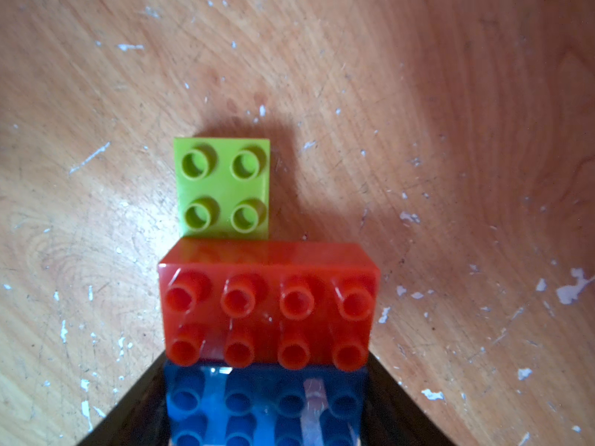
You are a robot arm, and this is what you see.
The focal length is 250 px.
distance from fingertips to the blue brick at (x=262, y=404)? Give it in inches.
0.7 inches from the fingertips.

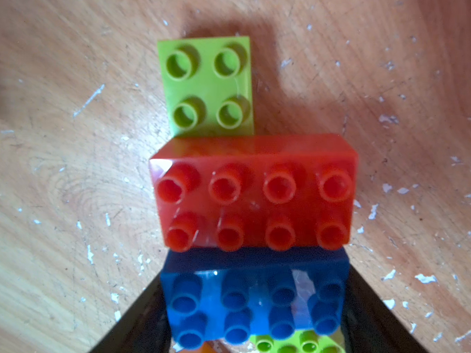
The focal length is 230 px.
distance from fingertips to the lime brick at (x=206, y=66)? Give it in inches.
3.1 inches from the fingertips.

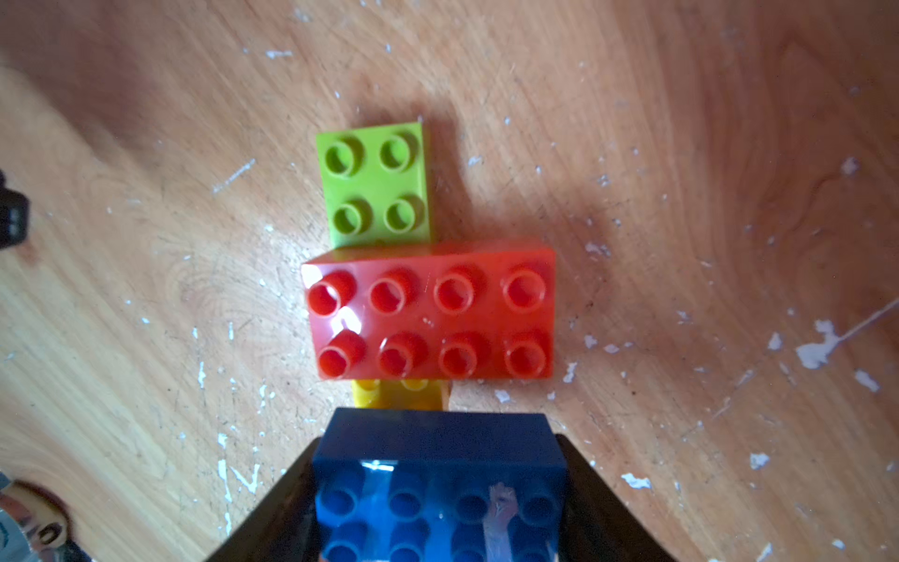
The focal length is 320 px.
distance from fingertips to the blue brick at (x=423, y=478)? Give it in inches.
1.0 inches from the fingertips.

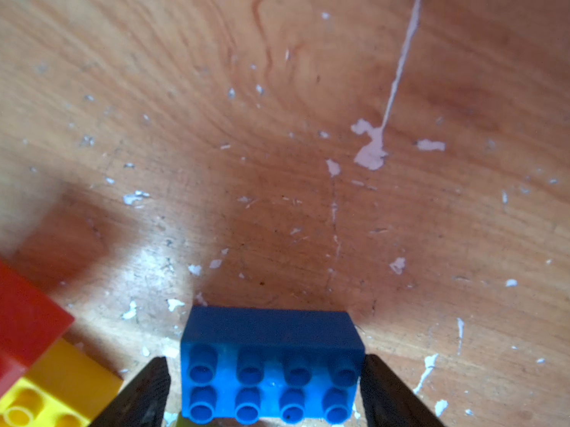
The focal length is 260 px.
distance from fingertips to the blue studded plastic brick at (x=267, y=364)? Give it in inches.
0.3 inches from the fingertips.

